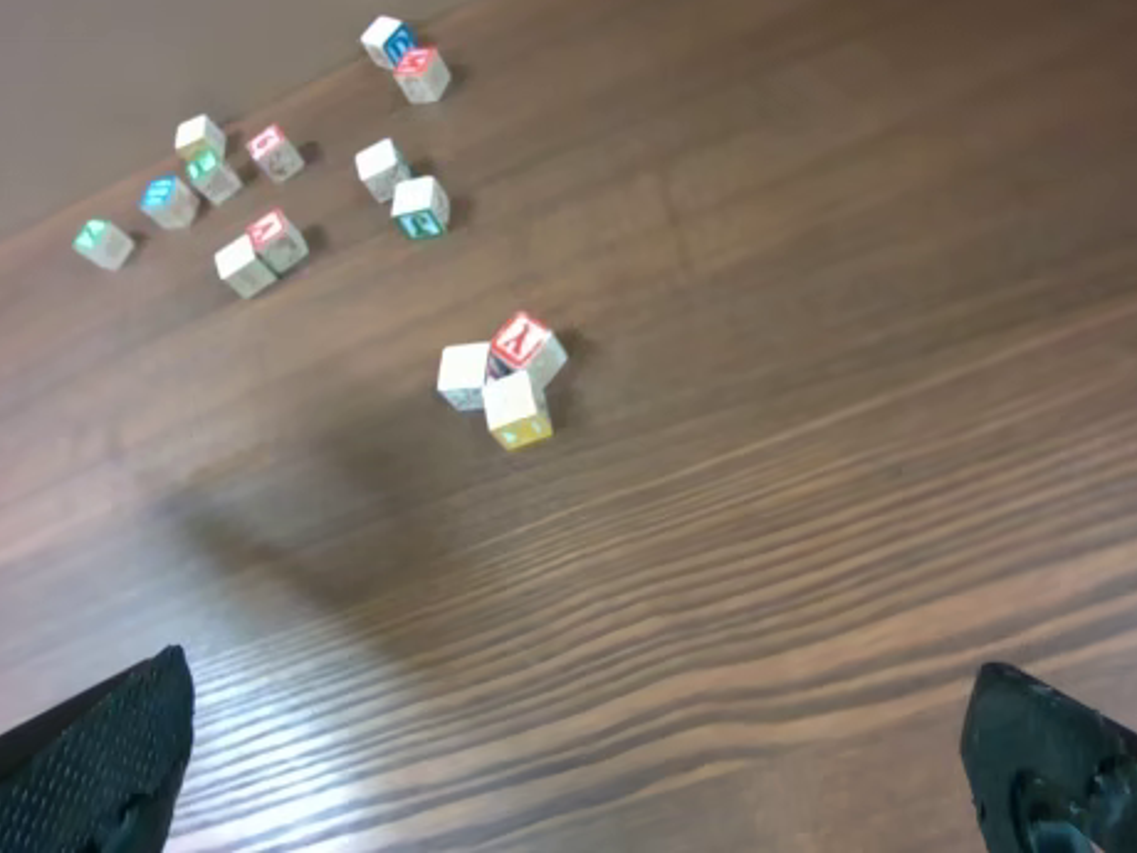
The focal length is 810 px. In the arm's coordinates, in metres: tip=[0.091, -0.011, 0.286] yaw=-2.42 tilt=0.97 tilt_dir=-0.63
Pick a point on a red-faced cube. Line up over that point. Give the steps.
Red-faced cube: at (527, 349)
Spot straight below the gripper: (786, 807)
Gap right in the image ≈ -0.118 m
Gap up in the image ≈ 0.238 m
Image right, in the arm's axes = (cos(yaw), sin(yaw)) = (cos(-2.42), sin(-2.42)) = (-0.751, -0.661)
Image up, in the arm's axes = (-sin(yaw), cos(yaw)) = (0.661, -0.751)
Move = gap right · image right + gap up · image up = -0.118 · (-0.751, -0.661) + 0.238 · (0.661, -0.751) = (0.246, -0.101) m
Target = tip + move = (0.091, -0.011) + (0.246, -0.101) = (0.337, -0.112) m
Length of the move = √(0.246² + (-0.101)²) = 0.266 m
Lined up already (within 0.02 m)? 0.266 ≥ 0.02, so no
